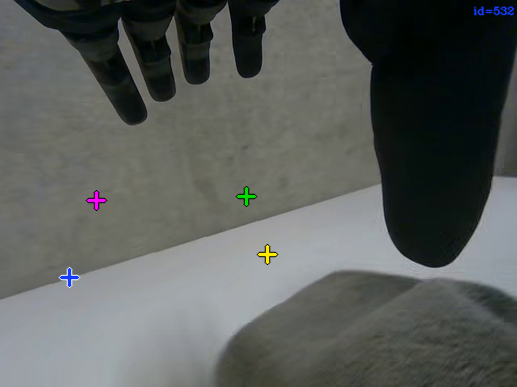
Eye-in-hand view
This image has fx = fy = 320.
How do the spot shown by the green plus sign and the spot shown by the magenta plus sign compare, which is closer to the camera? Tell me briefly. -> The spot shown by the magenta plus sign is nearer the lens.
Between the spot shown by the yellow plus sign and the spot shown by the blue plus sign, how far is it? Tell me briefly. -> Roughly 37.2 cm.
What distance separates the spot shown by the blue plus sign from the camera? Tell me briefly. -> 58.6 cm or so.
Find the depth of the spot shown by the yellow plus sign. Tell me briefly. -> Looks like 54.0 cm.
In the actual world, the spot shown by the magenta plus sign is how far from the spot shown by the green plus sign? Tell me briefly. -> Approximately 30.0 cm.
